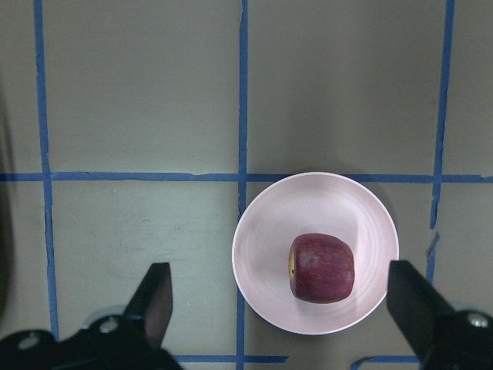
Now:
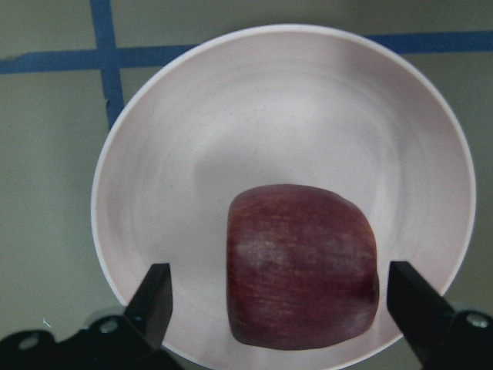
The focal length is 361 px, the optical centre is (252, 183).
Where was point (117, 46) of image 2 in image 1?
[247, 173]
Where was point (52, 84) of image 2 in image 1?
[217, 186]
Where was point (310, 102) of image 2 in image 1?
[326, 200]
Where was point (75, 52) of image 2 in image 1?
[229, 174]
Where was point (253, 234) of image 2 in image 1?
[306, 249]
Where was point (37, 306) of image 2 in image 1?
[184, 293]
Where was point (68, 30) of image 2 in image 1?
[228, 165]
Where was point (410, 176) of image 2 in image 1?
[370, 235]
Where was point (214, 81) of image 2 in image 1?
[287, 190]
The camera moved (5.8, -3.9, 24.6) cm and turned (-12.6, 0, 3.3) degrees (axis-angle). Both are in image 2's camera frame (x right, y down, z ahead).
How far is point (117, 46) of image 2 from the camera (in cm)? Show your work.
Same point in image 1: (247, 173)
Lens distortion: small
Corrected for the turn = (247, 173) rotated by (12.6, 0, -3.3) degrees = (244, 92)
Parallax in x = 244 - 117 = 127 px
Pixels from centre = 244 - 252 = -8 px
Depth = (focal length * move right - pixels from centre * move ahead) / parallax = (361 * 5.8 - (-8) * 24.6) / 127 = (2093.8 - (-196.8)) / 127 = 2290.6 / 127 = 18.0 cm
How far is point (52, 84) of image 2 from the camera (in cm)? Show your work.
Same point in image 1: (217, 186)
Lens distortion: small
Corrected for the turn = (217, 186) rotated by (12.6, 0, -3.3) degrees = (214, 108)
Parallax in x = 214 - 52 = 162 px
Pixels from centre = 214 - 252 = -38 px
Depth = (focal length * move right - pixels from centre * move ahead) / parallax = (361 * 5.8 - (-38) * 24.6) / 162 = (2093.8 - (-934.8)) / 162 = 3028.6 / 162 = 18.7 cm
